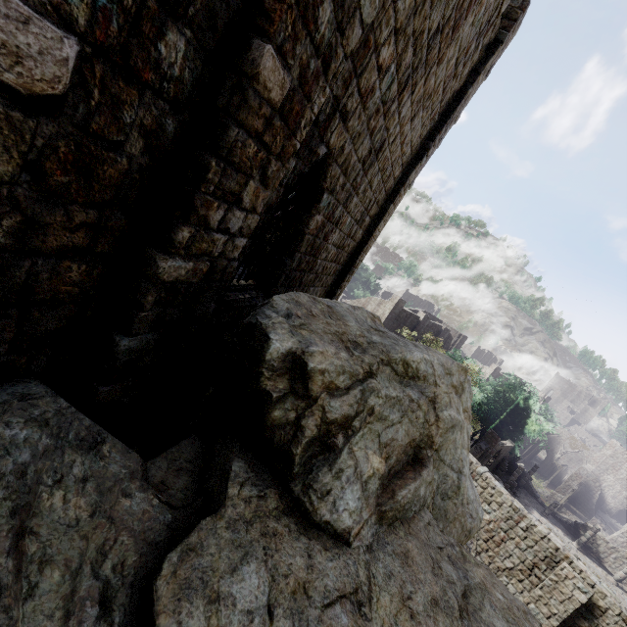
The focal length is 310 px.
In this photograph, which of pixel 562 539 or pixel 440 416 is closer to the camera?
pixel 440 416

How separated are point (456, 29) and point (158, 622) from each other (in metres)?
10.5

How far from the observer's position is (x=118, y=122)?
87.6 inches

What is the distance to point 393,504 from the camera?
414 cm

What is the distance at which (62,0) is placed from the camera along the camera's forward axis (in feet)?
5.37

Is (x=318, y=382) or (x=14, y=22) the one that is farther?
(x=318, y=382)

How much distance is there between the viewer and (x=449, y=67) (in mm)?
8102

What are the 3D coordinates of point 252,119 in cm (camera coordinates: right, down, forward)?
(-56, -176, 284)

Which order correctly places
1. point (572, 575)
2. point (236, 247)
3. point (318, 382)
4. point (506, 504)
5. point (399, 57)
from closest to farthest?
point (318, 382) → point (236, 247) → point (399, 57) → point (572, 575) → point (506, 504)

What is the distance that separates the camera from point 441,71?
25.6 ft

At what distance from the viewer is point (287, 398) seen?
11.5 ft

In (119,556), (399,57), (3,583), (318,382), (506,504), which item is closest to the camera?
(3,583)

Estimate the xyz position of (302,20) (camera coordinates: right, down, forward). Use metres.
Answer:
(-0.09, -2.47, 2.64)

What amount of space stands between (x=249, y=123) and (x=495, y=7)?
9.73 m

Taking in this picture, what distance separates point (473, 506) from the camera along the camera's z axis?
721cm

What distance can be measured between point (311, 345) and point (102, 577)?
2521 mm

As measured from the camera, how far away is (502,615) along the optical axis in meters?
4.23

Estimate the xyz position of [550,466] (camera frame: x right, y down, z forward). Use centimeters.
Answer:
(4698, 3044, 6225)

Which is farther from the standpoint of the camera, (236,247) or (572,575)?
(572,575)

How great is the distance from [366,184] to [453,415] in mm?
6030

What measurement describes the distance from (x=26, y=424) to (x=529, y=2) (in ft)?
50.5

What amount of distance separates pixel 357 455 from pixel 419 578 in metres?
1.56

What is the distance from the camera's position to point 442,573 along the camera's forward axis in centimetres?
407
